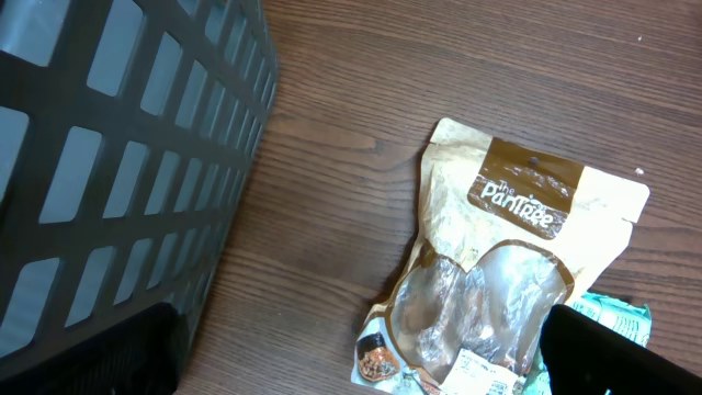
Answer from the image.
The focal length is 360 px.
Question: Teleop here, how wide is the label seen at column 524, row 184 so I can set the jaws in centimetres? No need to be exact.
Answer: approximately 7 centimetres

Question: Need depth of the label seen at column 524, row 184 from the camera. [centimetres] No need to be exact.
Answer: approximately 26 centimetres

